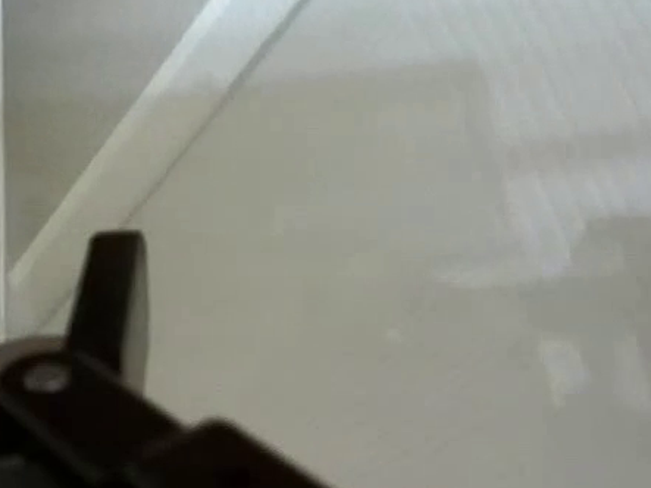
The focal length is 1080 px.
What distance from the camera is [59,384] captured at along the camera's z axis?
113 millimetres

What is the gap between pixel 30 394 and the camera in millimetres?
111

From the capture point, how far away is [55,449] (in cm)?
10.3

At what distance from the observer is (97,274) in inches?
5.49

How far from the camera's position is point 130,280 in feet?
0.451
